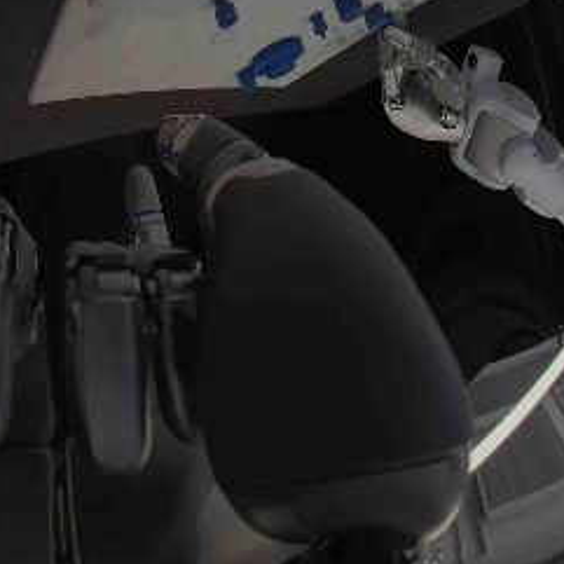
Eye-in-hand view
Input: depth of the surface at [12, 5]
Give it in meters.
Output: 0.088
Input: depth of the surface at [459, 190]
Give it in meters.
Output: 0.973
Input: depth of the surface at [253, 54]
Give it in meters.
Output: 0.288
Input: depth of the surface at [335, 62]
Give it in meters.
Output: 0.458
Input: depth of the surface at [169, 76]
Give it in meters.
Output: 0.247
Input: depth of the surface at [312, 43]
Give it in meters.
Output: 0.328
